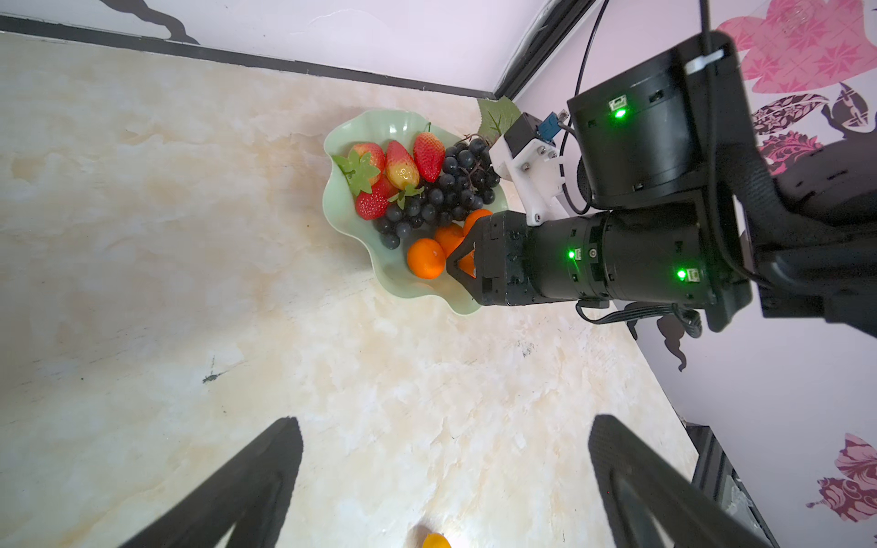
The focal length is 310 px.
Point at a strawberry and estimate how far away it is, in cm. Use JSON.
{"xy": [427, 145], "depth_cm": 34.5}
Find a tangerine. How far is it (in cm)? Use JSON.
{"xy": [427, 257], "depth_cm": 32.2}
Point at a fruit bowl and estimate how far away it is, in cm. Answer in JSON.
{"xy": [379, 126], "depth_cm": 33.4}
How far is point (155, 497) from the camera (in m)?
0.182
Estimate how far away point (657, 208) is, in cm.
17.1
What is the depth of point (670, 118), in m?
0.142
